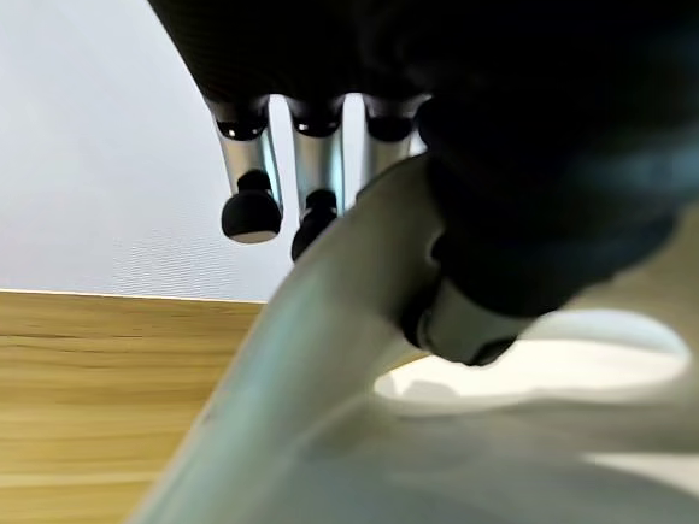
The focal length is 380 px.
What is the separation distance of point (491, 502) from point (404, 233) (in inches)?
3.52

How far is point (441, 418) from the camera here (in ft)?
0.405

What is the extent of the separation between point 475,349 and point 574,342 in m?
0.096

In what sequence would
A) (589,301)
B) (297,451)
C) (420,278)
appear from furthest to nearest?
1. (589,301)
2. (297,451)
3. (420,278)

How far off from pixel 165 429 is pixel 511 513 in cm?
10.4

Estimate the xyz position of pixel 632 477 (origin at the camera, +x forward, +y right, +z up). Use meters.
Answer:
(0.130, 0.105, -0.080)

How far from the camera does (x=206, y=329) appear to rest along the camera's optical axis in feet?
0.395

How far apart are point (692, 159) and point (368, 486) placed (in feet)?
0.345

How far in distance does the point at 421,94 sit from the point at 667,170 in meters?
0.042

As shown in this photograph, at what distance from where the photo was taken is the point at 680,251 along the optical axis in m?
0.085

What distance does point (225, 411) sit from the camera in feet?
0.323

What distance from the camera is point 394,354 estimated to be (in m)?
0.107

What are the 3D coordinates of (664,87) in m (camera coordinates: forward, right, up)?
(0.037, 0.032, 0.018)

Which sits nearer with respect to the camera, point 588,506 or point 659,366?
point 588,506

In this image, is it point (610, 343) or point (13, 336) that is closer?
point (13, 336)

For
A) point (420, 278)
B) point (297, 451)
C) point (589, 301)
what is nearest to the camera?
point (420, 278)

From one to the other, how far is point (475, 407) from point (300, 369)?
0.070 meters

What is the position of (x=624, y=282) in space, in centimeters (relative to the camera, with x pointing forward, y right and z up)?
(11.0, 8.4, -0.6)

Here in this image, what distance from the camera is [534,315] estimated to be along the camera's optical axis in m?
0.071

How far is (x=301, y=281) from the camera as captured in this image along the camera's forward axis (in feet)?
0.288

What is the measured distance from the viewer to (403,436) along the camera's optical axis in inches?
4.56

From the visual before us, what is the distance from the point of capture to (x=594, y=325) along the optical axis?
0.147m

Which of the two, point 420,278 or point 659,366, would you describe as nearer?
point 420,278
